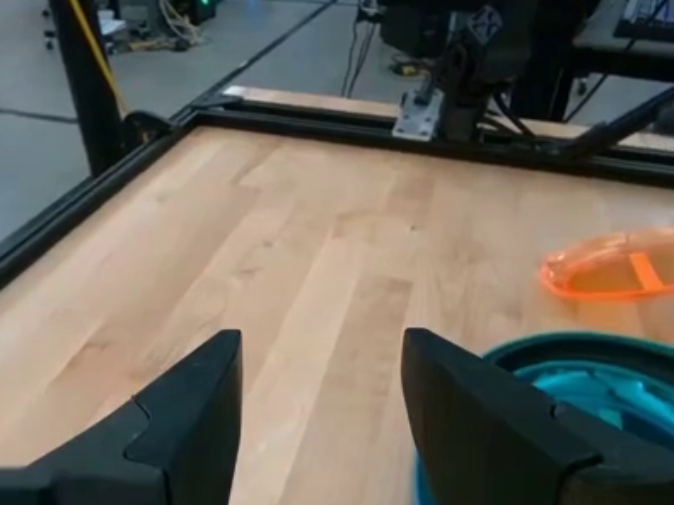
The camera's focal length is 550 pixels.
Question: 300 centimeters: is the spot at column 628, row 31 farther than that from the camera?
Answer: No

Question: I'd like to know the distance between the spot at column 149, row 427 and the spot at column 50, row 313. Round it.
Answer: The distance is about 44 centimeters.

Question: please estimate depth for the spot at column 65, row 174
Round it.
Answer: Depth: 258 centimeters.

Question: what depth is the spot at column 50, row 313 at
Round it.
Answer: It's roughly 44 centimeters from the lens.

Question: What is the true 3D distance from the spot at column 340, row 248 to the spot at column 502, row 4? Round it.
Answer: Roughly 33 centimeters in a straight line.

Question: How far would I have to move to get from the spot at column 65, row 174 to the spot at column 628, row 31 in a straight line? Round it.
Answer: I'd say 240 centimeters.

Question: How far does the camera sit from the spot at column 149, row 427? Round it.
Answer: It's 6 centimeters away.

